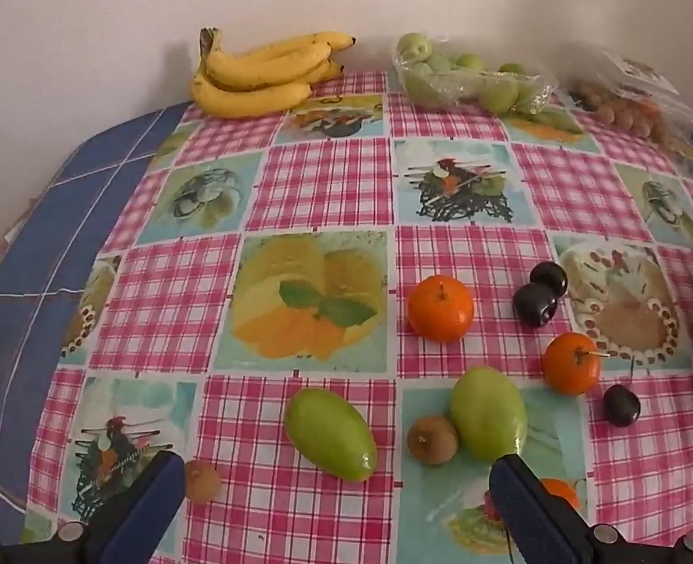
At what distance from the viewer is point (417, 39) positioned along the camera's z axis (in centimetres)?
36.7

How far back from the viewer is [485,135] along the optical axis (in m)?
0.337

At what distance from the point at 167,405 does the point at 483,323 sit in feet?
0.700

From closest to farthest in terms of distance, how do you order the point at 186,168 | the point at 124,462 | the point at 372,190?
the point at 124,462 < the point at 372,190 < the point at 186,168

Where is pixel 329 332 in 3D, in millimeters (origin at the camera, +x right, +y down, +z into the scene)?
(-10, 32, 230)

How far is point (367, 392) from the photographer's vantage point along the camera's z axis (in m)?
0.204

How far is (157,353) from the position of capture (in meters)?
0.235

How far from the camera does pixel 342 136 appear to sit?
0.357 m

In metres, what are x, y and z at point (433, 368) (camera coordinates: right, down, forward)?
(0.052, 0.050, 0.207)

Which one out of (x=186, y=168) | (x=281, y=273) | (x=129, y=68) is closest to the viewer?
(x=281, y=273)

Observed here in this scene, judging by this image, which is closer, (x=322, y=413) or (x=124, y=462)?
(x=322, y=413)

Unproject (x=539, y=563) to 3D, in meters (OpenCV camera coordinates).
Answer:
(0.047, 0.063, 0.058)

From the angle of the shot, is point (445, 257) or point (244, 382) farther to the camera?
point (445, 257)

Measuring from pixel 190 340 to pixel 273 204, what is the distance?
137 mm

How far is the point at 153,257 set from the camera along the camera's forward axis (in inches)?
11.55

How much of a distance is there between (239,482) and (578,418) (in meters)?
0.205

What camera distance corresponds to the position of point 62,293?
294 millimetres

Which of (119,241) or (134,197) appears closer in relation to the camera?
(119,241)

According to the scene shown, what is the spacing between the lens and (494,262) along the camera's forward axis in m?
0.248

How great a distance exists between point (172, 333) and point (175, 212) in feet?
0.462

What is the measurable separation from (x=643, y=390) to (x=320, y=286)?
238mm

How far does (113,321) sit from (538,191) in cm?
38.1

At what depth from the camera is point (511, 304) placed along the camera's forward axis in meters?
0.227
